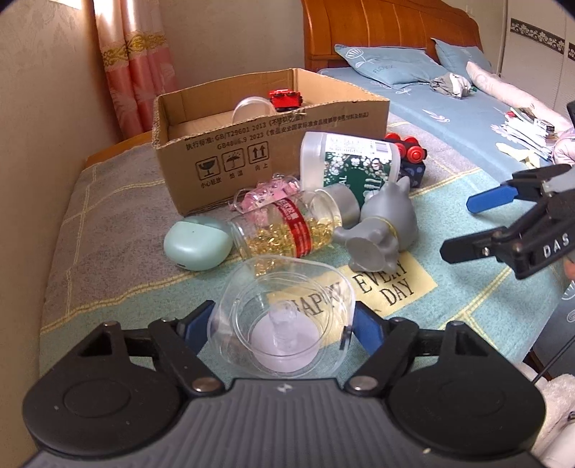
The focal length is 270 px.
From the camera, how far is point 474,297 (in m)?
0.172

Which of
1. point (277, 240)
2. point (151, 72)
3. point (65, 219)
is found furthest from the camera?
point (151, 72)

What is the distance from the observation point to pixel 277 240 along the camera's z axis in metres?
0.179

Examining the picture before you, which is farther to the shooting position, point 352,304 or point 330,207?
point 330,207

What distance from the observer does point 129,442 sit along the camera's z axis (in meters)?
0.035

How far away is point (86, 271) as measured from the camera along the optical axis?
204mm

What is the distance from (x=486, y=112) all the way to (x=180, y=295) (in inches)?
51.38

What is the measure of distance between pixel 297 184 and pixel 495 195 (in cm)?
20.1

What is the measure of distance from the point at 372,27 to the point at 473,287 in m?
1.595

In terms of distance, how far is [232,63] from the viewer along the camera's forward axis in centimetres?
116.8

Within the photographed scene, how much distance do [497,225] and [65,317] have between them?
0.439 meters

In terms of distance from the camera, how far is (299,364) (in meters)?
0.131

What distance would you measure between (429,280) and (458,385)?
0.503 ft

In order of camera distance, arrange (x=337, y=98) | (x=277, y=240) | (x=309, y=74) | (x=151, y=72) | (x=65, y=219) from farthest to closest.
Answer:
(x=151, y=72) > (x=309, y=74) > (x=337, y=98) > (x=65, y=219) > (x=277, y=240)

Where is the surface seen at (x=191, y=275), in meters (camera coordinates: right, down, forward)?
(-0.074, 0.026, 0.203)

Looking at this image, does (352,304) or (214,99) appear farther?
(214,99)

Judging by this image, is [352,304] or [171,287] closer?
[352,304]

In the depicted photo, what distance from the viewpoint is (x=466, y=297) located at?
0.568 feet

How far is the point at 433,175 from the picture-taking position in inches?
11.28

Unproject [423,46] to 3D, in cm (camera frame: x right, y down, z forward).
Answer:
(91.6, -129.2, 124.0)

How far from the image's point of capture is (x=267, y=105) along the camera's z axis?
0.932 ft

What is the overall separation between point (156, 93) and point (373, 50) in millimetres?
1122

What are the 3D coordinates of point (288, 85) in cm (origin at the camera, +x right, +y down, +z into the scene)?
(0.7, -28.7, 43.4)
